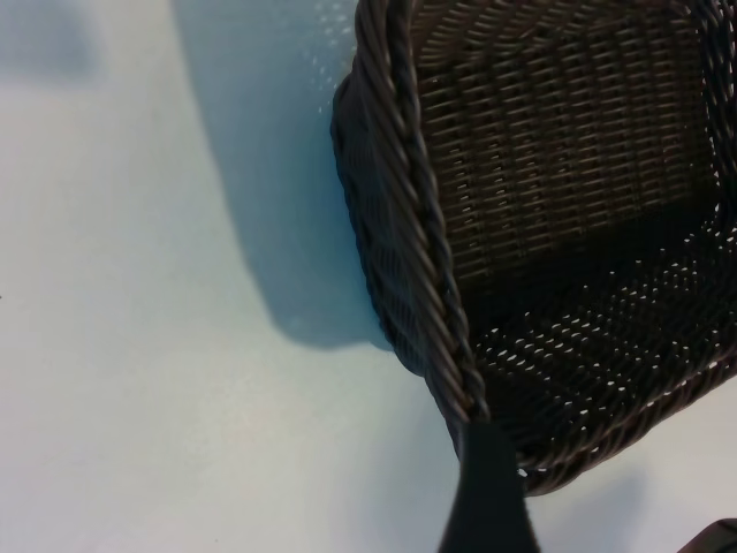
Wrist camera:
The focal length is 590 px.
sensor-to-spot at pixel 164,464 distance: 28.6 cm
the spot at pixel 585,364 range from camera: 30.6 cm
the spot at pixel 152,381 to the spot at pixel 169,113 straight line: 12.2 cm
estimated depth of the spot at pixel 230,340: 29.2 cm
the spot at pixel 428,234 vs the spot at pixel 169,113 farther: the spot at pixel 169,113
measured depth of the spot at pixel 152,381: 27.6 cm
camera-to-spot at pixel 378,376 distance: 34.0 cm
